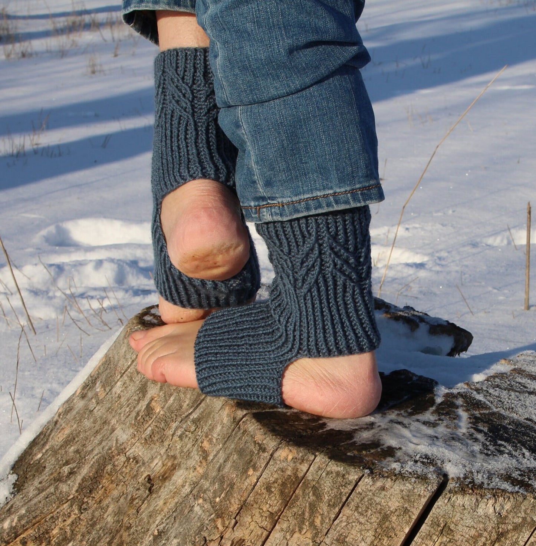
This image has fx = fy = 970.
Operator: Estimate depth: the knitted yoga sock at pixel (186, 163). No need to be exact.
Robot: Estimated at 84 centimetres.
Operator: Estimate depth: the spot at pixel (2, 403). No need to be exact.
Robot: Estimated at 111 centimetres.
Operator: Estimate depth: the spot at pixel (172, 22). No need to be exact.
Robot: Estimated at 85 centimetres.
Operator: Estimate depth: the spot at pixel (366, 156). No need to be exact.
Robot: Estimated at 75 centimetres.
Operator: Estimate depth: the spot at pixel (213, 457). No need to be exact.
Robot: Estimated at 77 centimetres.
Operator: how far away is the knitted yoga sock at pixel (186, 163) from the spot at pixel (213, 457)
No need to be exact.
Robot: Best guess: 25 centimetres.
